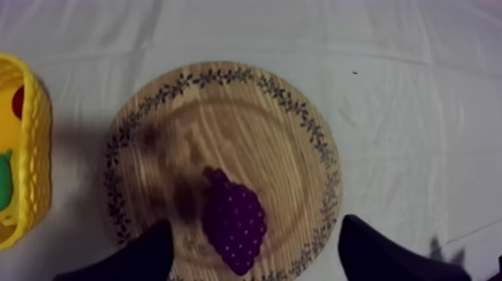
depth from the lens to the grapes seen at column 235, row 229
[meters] about 0.361m
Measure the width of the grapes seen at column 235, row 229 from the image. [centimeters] about 9.0cm
